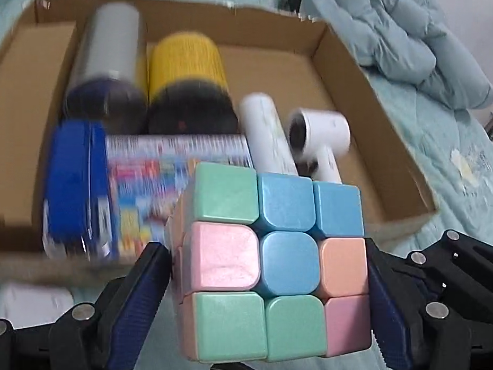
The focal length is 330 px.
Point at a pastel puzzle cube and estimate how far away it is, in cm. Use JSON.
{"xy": [271, 258], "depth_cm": 9.3}
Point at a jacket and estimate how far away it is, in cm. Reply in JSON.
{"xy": [393, 29], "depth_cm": 61.2}
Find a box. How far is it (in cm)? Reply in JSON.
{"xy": [340, 67], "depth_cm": 51.6}
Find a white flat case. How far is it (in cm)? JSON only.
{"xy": [31, 300], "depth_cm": 20.7}
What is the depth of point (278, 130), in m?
0.37
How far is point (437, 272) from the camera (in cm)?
15.0
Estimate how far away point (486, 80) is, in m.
0.59
